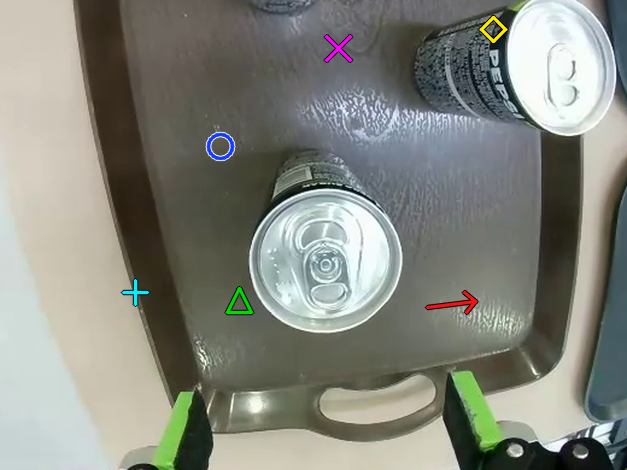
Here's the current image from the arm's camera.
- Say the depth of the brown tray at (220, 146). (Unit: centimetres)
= 24.7
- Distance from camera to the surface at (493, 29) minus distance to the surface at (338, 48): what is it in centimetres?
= -9.6
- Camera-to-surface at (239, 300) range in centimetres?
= 27.9
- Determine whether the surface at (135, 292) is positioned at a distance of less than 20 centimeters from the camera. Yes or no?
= no
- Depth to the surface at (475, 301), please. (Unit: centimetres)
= 29.0
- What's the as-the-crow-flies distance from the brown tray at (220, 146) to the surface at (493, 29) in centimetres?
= 16.3
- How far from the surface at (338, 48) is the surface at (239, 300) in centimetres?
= 16.8
